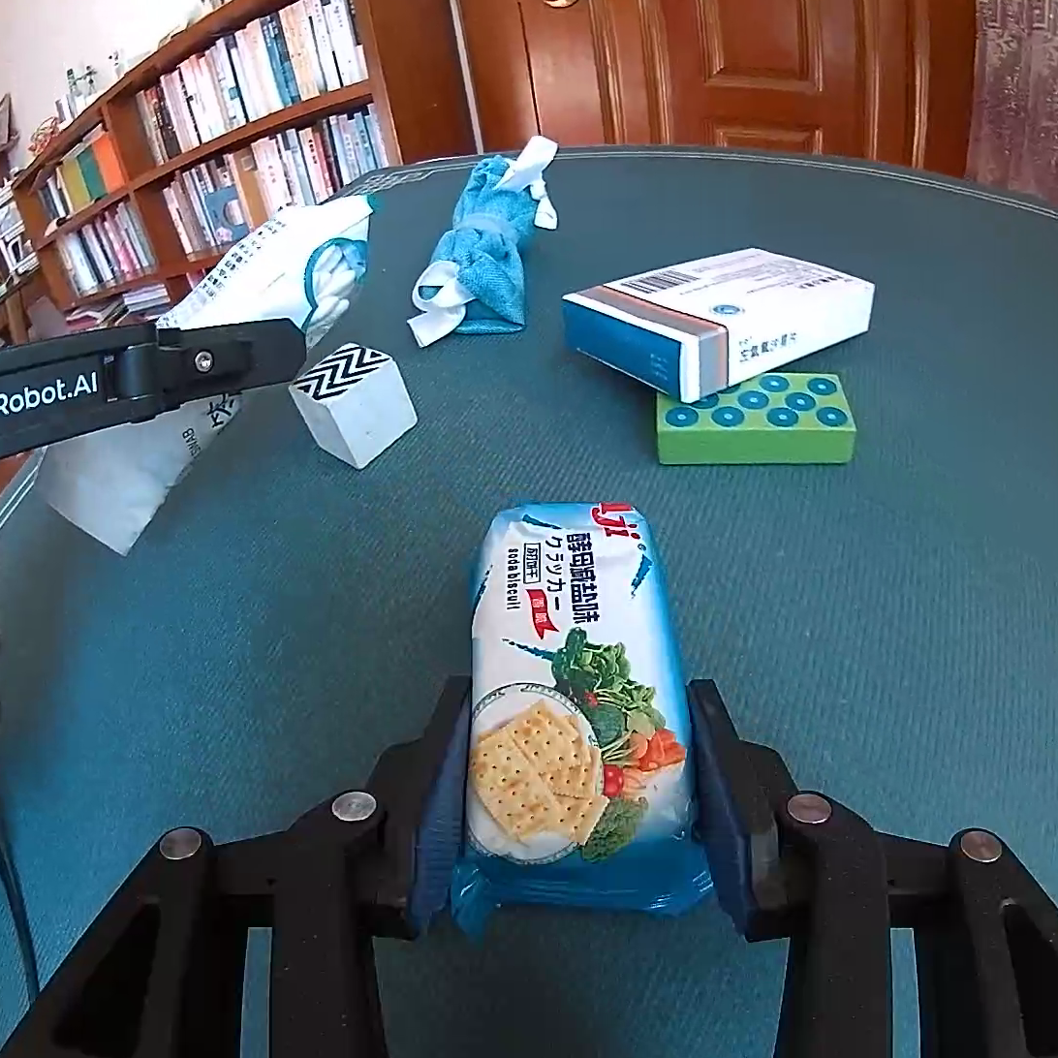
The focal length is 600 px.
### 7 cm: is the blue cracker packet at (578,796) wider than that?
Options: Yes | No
No

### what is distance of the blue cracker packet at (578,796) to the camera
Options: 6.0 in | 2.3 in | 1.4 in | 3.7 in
3.7 in

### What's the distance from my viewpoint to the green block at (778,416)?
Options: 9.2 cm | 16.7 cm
16.7 cm

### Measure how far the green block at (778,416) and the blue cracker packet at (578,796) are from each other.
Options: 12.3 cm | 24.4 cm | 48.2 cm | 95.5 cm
12.3 cm

